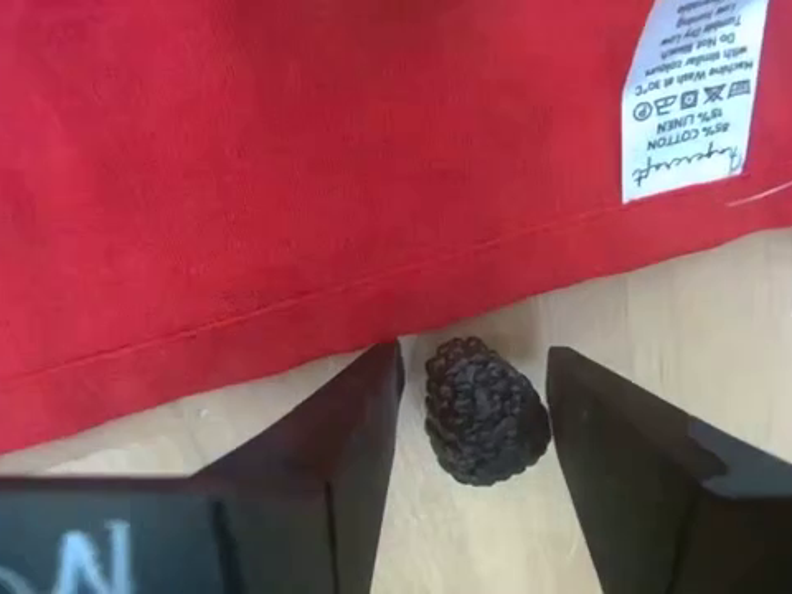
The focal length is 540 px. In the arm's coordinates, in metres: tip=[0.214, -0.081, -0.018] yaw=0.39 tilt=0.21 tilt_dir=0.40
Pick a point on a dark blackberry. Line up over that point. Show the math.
Dark blackberry: at (480, 410)
Where the gripper would land: (469, 387)
Error right in the image ≈ -0.002 m
Error up in the image ≈ 0.003 m
Image right, in the arm's axes = (cos(yaw), sin(yaw)) = (cos(0.39), sin(0.39)) = (0.925, 0.380)
Image up, in the arm's axes = (-sin(yaw), cos(yaw)) = (-0.380, 0.925)
Move = error right * image right + error up * image up = -0.002 * (0.925, 0.380) + 0.003 * (-0.380, 0.925) = (-0.003, 0.002) m
New position = tip + move = (0.214, -0.081) + (-0.003, 0.002) = (0.211, -0.079) m
Length of the move = sqrt((-0.003)^2 + 0.002^2) = 0.004 m
Lined up already (within 0.02 m)? 0.004 < 0.02, so yes
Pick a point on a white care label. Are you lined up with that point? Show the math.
White care label: at (692, 99)
Where the gripper would land: (469, 387)
Error right in the image ≈ 0.037 m
Error up in the image ≈ 0.055 m
Image right, in the arm's axes = (cos(yaw), sin(yaw)) = (cos(0.39), sin(0.39)) = (0.925, 0.380)
Image up, in the arm's axes = (-sin(yaw), cos(yaw)) = (-0.380, 0.925)
Move = error right * image right + error up * image up = 0.037 * (0.925, 0.380) + 0.055 * (-0.380, 0.925) = (0.013, 0.065) m
New position = tip + move = (0.214, -0.081) + (0.013, 0.065) = (0.227, -0.016) m
Length of the move = sqrt(0.013^2 + 0.065^2) = 0.066 m
Lined up (within 0.02 m)? 0.066 >= 0.02, so no
